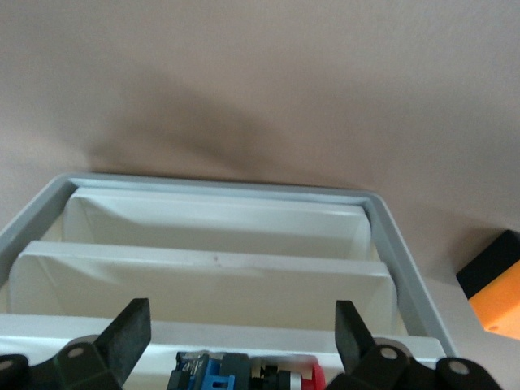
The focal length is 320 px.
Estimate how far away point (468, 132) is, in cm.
24.5
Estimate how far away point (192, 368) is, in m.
0.159
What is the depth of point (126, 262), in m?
0.212
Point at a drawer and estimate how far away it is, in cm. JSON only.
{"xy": [219, 268], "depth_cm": 21.4}
